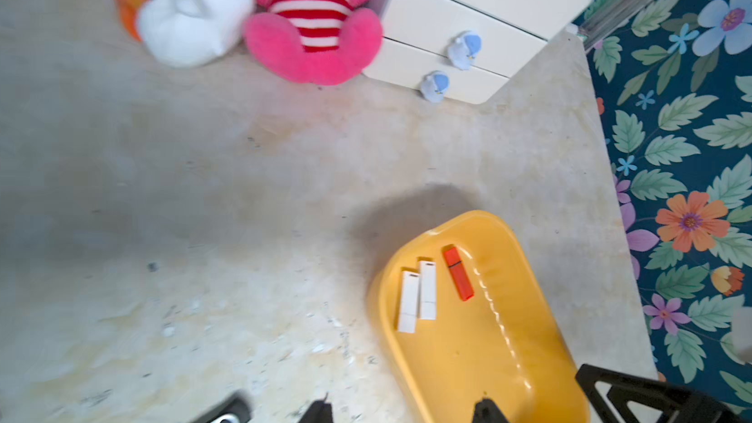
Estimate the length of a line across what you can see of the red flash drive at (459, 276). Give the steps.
True size ≈ 5.7 cm
Opposite edges: (448, 248), (468, 299)
Size in the image = √((468 - 448)² + (299 - 248)²) = 55 px
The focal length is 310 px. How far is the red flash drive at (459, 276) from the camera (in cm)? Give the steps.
Depth = focal length · true size / size in the image = 310 · 5.7 / 55 = 32.1 cm
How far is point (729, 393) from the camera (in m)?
0.469
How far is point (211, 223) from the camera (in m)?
0.247
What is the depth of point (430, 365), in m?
0.304
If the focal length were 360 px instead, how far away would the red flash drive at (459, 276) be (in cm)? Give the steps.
Depth = focal length · true size / size in the image = 360 · 5.7 / 55 = 37.3 cm
